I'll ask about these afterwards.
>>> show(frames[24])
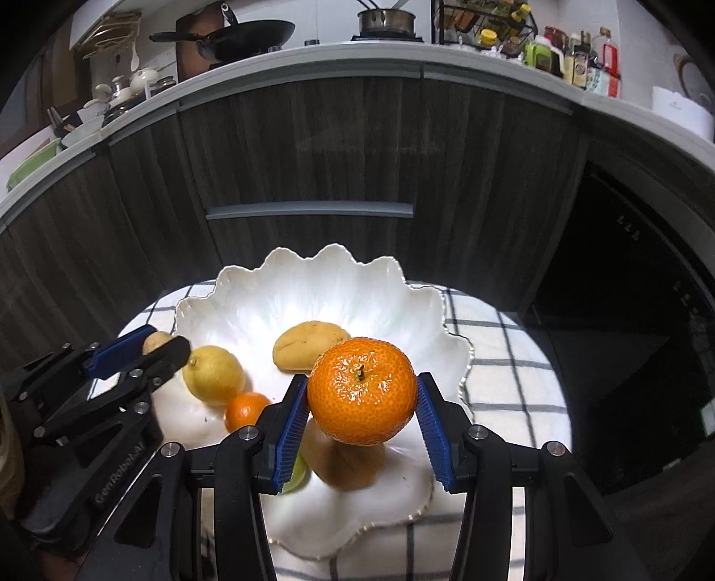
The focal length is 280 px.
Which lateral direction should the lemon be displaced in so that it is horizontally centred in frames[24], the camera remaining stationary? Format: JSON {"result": "right"}
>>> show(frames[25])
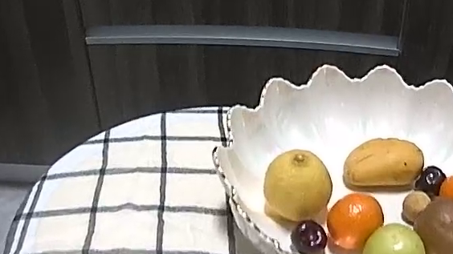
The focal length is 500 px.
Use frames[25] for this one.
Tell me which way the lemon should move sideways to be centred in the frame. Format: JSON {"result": "left"}
